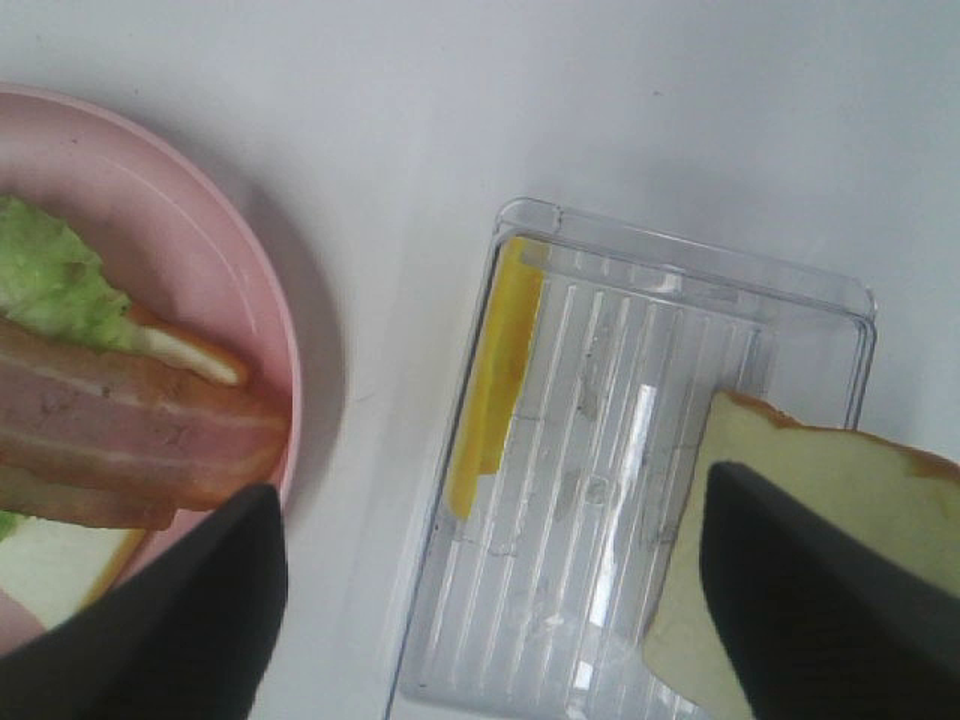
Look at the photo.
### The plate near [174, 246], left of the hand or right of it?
Left!

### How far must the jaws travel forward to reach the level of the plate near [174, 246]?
6.4 in more.

